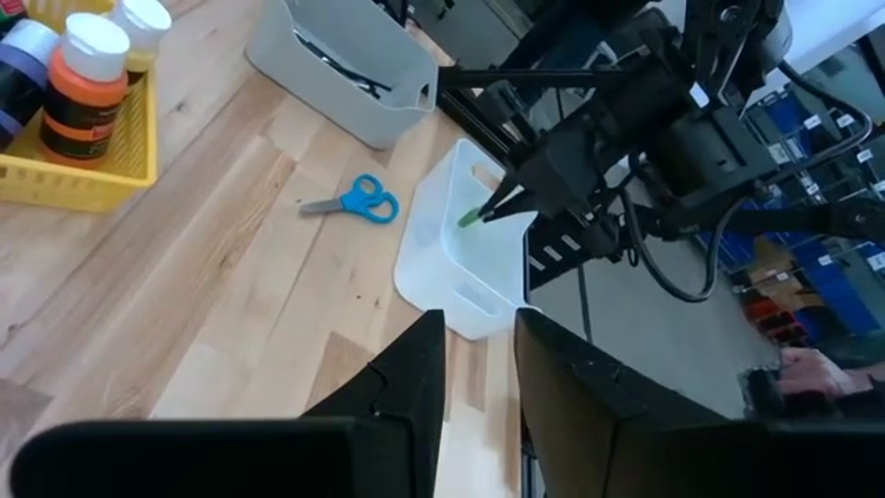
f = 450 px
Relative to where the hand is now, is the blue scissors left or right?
I'd say left.
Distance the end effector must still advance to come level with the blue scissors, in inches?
Something like 13.6 inches.
